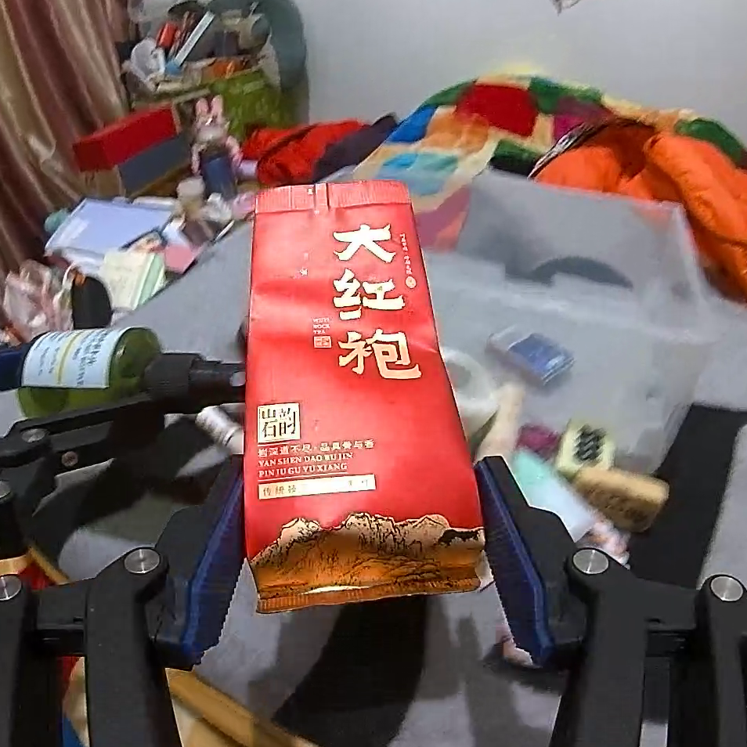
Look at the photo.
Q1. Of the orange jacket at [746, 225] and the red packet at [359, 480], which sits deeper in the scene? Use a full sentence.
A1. Given the orange jacket at [746, 225] and the red packet at [359, 480], the farther one from the lens is the orange jacket.

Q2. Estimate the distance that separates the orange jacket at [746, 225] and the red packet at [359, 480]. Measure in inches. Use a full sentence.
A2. distance from the orange jacket at [746, 225] to the red packet at [359, 480] is roughly 20.8 inches

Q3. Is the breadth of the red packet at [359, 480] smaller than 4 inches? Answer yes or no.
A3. Yes

